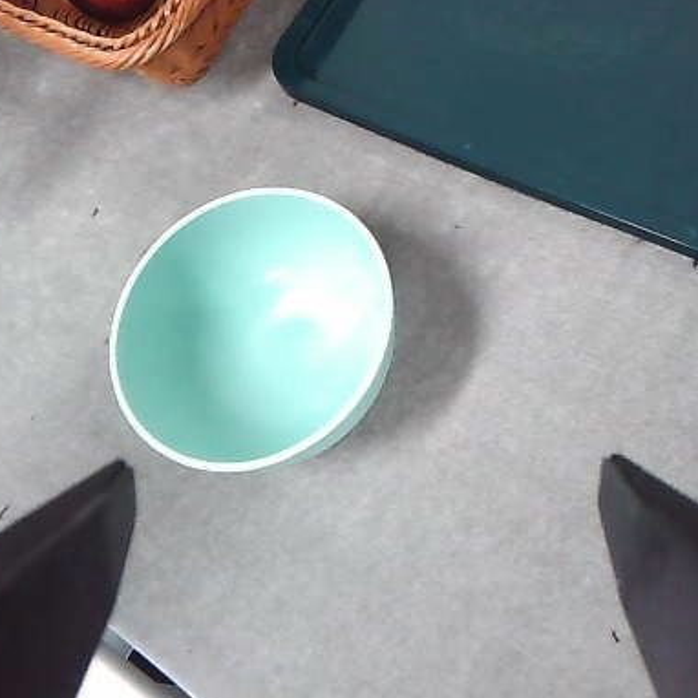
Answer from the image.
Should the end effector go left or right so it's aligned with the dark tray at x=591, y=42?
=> right
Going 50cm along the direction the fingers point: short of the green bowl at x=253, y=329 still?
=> no
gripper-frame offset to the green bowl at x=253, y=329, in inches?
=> left: 2.1in, then down: 3.3in, then forward: 9.6in
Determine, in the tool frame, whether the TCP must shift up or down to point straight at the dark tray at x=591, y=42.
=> up
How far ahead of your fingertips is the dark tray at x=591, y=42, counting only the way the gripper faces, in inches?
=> 12.1in
